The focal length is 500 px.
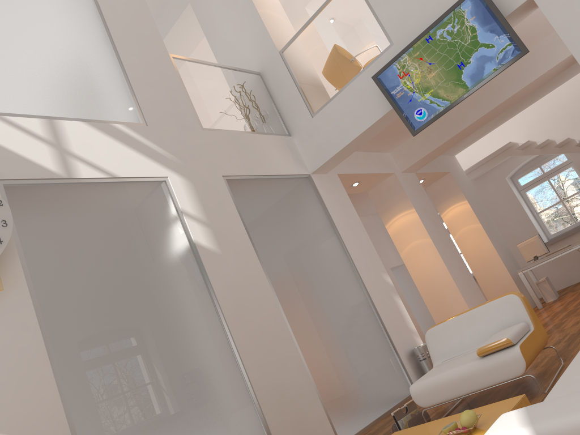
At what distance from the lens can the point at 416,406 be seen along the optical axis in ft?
13.4

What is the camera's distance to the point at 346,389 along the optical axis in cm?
513

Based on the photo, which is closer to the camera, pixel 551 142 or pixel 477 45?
pixel 477 45

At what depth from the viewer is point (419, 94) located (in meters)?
5.40

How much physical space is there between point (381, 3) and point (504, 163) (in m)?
6.67

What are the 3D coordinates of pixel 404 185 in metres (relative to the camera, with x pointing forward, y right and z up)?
(8.34, 1.90, 0.53)

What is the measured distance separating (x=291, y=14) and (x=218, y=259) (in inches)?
250

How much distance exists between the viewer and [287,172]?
6.31 m

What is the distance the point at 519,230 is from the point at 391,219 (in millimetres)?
4261

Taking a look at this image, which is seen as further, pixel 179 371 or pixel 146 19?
pixel 146 19

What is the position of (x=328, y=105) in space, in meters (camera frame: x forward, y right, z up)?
(6.37, 0.49, 1.42)

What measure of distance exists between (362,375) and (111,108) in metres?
3.77

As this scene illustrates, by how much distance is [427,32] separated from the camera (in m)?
5.16

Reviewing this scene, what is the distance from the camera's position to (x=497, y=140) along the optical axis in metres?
11.2

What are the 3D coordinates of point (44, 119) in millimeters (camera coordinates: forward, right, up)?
(4329, -2116, 842)

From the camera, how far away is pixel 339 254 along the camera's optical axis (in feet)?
20.4

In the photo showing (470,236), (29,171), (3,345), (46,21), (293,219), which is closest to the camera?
(3,345)

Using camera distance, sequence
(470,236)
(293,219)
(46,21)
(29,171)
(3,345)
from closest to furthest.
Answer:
(3,345) < (29,171) < (46,21) < (293,219) < (470,236)

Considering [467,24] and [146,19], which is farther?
[146,19]

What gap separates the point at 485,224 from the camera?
387 inches

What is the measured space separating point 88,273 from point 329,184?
12.1ft

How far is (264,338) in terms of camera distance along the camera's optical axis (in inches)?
186

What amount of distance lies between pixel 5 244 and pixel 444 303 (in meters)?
6.38
